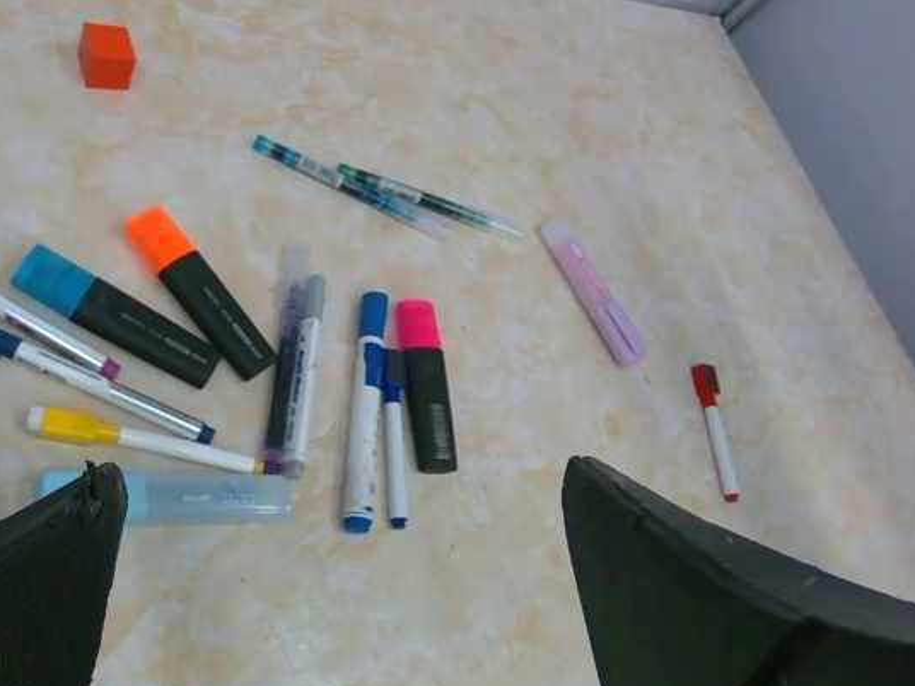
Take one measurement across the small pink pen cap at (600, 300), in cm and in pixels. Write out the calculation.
Actual span ≈ 11.7 cm
Edge pixels: (554, 222), (636, 361)
Apparent span = √((636 - 554)² + (361 - 222)²) = 161 px
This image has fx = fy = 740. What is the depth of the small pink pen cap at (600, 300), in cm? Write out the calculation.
Distance = focal length × actual span / apparent span = 740 × 11.7 / 161 = 53.8 cm
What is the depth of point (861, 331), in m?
0.695
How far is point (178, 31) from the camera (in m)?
0.474
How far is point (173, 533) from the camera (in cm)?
34.8
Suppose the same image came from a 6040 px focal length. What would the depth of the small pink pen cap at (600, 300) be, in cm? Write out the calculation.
Distance = focal length × actual span / apparent span = 6040 × 11.7 / 161 = 438.9 cm
